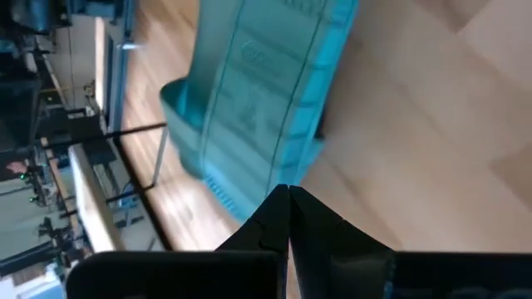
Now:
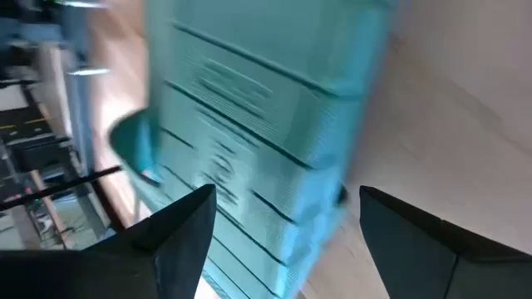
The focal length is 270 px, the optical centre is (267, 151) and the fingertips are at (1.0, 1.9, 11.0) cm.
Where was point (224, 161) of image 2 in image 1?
[251, 105]
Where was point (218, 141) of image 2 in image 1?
[249, 93]
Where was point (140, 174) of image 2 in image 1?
[183, 121]
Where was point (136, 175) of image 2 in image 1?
[181, 121]
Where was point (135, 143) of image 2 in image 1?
[177, 100]
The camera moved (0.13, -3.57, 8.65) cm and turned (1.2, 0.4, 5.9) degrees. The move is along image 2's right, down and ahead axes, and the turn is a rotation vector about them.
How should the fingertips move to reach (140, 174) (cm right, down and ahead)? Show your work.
In image 1: (183, 121)
Lens distortion: small
With the camera's turn undone = (183, 121) rotated by (-1.2, -0.4, -5.9) degrees = (179, 136)
Parallax in x = 179 - 140 = 39 px
Pixels from centre = 179 - 267 = -88 px
Depth = (focal length × move right - pixels from centre × move ahead) / parallax = (270 × 0.13 - (-88) × 8.65) / 39 = (35.1 - (-761.2)) / 39 = 796.3 / 39 = 20.4 cm
Right of the camera = (x - centre x) × depth / focal length = (140 - 267) × 20.4 / 270 = -9.6 cm
Down from the camera = (y - centre y) × depth / focal length = (174 - 151) × 20.4 / 270 = 1.7 cm
Offset = (right, down, depth) - fingertips = (-9.6, 1.7, 20.4) - (1.0, 1.9, 11.0) = (-10.6, -0.2, 9.4) cm
Between the fingers? no
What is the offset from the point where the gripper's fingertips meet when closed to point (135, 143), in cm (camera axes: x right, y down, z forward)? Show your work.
In image 1: (177, 100)
Lens distortion: small
With the camera's turn undone = (177, 100) rotated by (-1.2, -0.4, -5.9) degrees = (171, 115)
Parallax in x = 171 - 135 = 36 px
Pixels from centre = 171 - 267 = -96 px
Depth = (focal length × move right - pixels from centre × move ahead) / parallax = (270 × 0.13 - (-96) × 8.65) / 36 = (35.1 - (-830.4)) / 36 = 865.5 / 36 = 24.0 cm
Right of the camera ≈ -11.9 cm
Down from the camera ≈ -0.8 cm
Offset = (right, down, depth) - fingertips = (-11.9, -0.8, 24.0) - (1.0, 1.9, 11.0) = (-12.9, -2.7, 13.0) cm
Between the fingers? no
